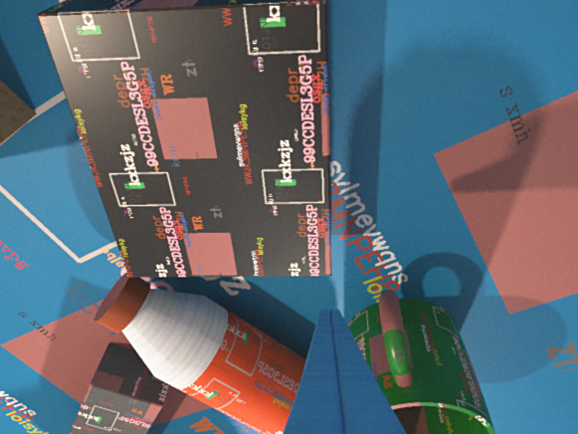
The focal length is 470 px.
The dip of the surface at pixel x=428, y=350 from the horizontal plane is 87 degrees.
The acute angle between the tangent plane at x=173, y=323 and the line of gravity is 27 degrees.
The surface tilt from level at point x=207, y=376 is 23 degrees.
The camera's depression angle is 53 degrees.
